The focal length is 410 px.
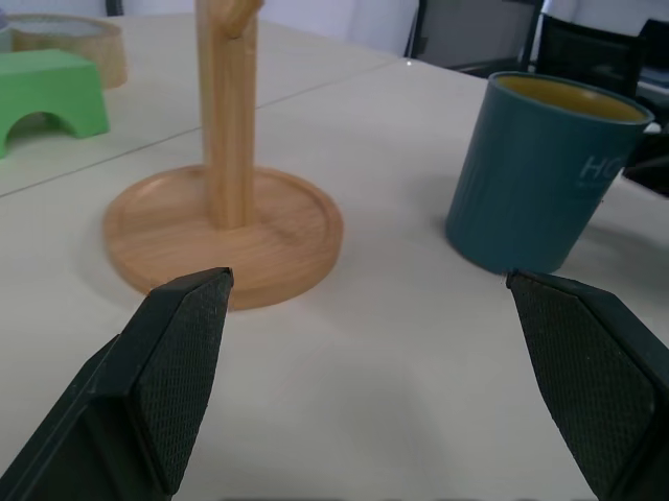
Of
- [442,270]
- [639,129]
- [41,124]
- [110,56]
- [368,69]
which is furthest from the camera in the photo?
[368,69]

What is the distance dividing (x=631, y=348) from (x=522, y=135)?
0.499 ft

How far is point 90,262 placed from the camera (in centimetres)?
20.1

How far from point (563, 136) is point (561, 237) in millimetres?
57

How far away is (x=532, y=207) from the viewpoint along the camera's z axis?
8.05 inches

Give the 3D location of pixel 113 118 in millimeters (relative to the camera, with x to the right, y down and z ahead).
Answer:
(-185, -113, 342)

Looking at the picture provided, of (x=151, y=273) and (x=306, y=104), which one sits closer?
(x=151, y=273)

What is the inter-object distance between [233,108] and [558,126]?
0.144 metres

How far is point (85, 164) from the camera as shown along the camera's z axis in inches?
10.83

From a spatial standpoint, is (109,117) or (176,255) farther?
(109,117)

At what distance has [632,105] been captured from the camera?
0.212 meters

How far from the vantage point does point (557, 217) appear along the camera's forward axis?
0.675 feet

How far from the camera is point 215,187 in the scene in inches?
8.10

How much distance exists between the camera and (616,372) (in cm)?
6.5

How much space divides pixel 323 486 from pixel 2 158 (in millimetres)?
290

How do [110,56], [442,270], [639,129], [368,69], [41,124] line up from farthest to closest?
[368,69], [110,56], [41,124], [442,270], [639,129]

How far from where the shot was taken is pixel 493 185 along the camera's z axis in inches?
8.31

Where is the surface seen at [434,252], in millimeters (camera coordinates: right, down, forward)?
(59, 0, 246)

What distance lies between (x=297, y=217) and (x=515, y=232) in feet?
0.391

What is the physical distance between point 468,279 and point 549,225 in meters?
0.049

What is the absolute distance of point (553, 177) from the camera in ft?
0.635

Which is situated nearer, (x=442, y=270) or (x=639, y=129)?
(x=639, y=129)

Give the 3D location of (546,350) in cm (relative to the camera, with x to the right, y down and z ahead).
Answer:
(4.4, 2.0, 8.5)
